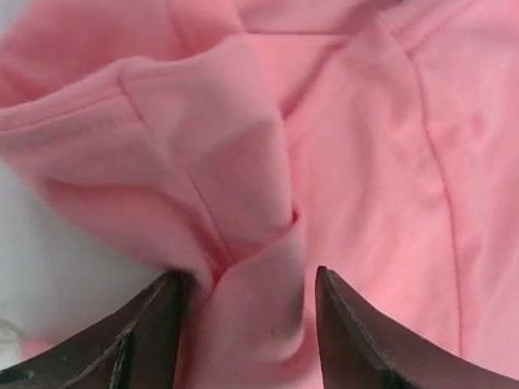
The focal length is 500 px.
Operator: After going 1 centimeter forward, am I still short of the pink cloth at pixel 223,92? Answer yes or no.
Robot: yes
